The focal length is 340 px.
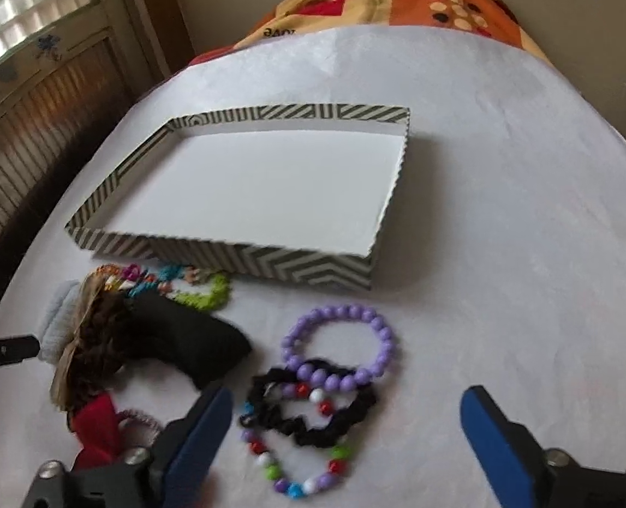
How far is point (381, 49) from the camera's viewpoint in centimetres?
41.2

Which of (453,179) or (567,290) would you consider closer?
(567,290)

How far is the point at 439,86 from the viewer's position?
0.381 metres

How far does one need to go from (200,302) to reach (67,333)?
12.8 cm

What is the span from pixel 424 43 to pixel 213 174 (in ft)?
1.141

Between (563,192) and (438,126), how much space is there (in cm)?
16.3

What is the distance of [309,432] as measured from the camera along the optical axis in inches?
6.46

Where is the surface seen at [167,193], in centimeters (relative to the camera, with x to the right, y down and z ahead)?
(-16.8, -7.3, 35.8)

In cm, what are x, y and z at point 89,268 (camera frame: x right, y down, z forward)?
(-24.8, 0.7, 31.2)

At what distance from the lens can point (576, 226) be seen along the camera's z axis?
23.9 cm

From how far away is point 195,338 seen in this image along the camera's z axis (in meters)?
0.191

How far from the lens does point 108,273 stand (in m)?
0.292

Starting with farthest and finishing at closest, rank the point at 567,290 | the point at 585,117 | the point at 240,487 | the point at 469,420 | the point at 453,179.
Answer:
1. the point at 585,117
2. the point at 453,179
3. the point at 567,290
4. the point at 240,487
5. the point at 469,420

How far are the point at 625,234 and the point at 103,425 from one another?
0.474 meters

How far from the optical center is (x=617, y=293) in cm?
19.0

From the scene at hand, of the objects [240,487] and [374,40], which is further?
[374,40]

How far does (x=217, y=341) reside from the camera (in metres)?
0.195
